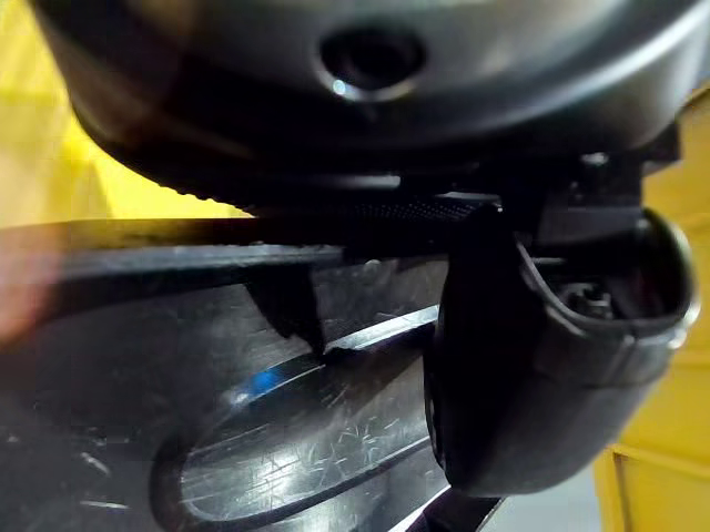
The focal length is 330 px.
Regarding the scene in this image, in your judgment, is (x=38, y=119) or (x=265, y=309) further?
(x=38, y=119)

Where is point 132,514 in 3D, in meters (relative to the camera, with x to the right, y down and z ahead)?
(-0.054, 0.052, 0.074)

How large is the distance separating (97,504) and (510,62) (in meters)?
0.11

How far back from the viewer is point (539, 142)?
4.8cm

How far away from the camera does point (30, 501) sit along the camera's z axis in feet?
0.20

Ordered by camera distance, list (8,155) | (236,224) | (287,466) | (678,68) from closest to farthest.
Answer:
(678,68) < (236,224) < (287,466) < (8,155)

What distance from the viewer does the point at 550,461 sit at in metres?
0.07

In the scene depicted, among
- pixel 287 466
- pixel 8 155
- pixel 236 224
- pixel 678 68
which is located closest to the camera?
pixel 678 68

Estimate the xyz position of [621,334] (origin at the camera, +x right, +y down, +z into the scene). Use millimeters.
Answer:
(36, 7, 48)

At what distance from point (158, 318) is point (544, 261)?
71mm

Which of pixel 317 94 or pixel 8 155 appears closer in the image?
pixel 317 94

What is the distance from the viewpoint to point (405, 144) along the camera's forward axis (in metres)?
0.05

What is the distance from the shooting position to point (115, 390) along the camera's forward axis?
0.214 ft

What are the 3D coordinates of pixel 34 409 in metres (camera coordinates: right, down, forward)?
(-0.061, 0.023, 0.059)

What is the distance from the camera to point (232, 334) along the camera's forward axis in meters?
0.07

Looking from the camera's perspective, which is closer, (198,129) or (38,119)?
(198,129)

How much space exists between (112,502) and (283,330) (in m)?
0.05

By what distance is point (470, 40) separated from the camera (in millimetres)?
40

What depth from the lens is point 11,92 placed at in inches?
4.73

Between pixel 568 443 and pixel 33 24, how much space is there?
0.751ft

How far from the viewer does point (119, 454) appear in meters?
0.07

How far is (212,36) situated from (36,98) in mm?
156

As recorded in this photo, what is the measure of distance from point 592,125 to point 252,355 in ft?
0.25
